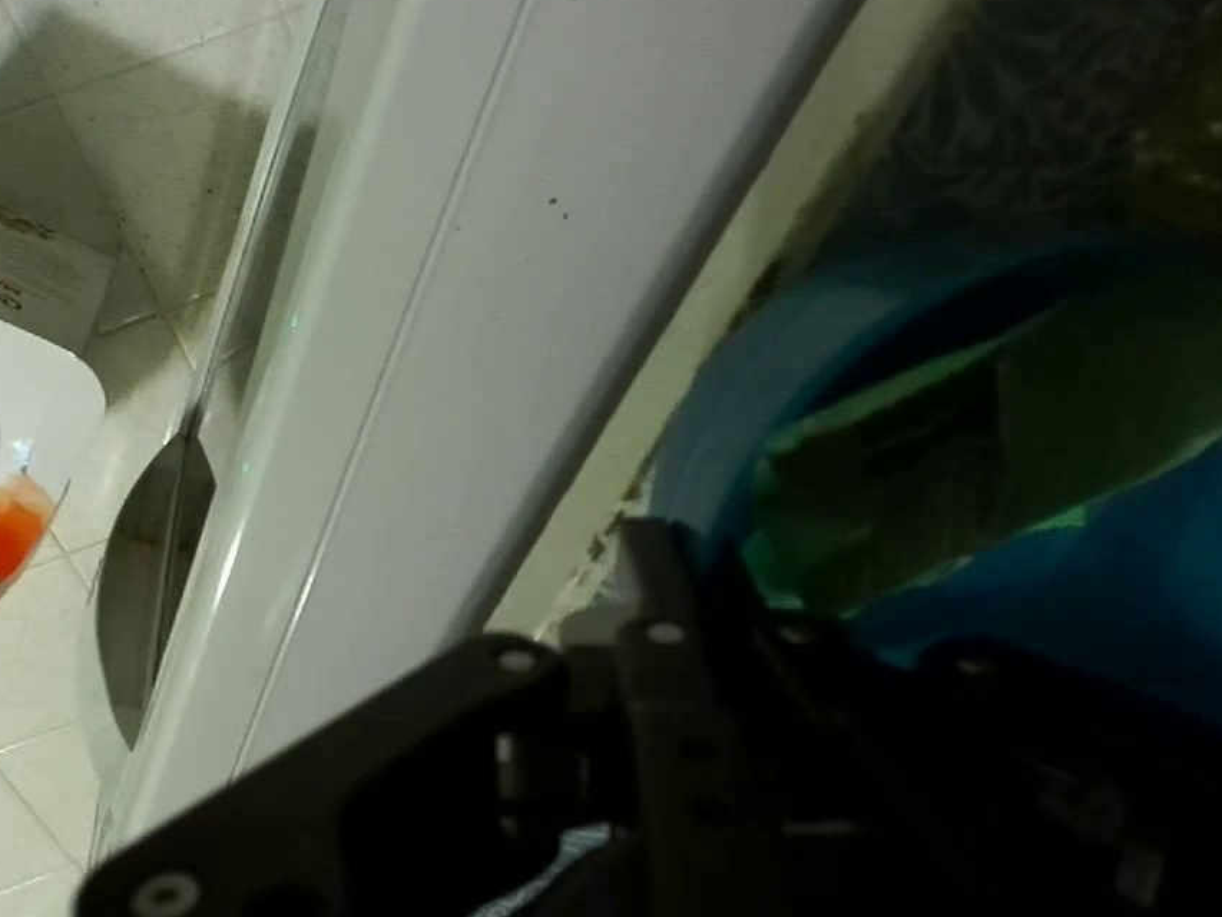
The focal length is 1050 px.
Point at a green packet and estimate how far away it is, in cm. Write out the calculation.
Pixel: (959, 459)
Edge pixels: (1020, 325), (1094, 499)
Span in pixels = √((1094 − 1020)² + (499 − 325)²) = 189 px
Real span ≈ 2.7 cm
Depth = focal length × real span / span in pixels = 1050 × 2.7 / 189 = 15.0 cm
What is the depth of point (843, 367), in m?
0.146
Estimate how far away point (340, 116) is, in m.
0.267
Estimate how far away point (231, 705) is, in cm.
32.4
